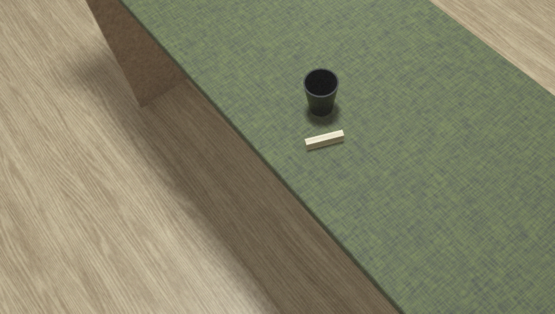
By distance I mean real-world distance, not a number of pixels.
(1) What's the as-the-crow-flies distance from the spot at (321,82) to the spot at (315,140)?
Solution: 11.9 cm
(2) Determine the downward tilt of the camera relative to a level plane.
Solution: 61°
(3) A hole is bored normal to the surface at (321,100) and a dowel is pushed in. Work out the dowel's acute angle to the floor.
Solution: 6°
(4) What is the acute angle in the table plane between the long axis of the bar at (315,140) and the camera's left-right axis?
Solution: 14°
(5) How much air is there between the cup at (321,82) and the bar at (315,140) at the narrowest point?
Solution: 4.8 cm
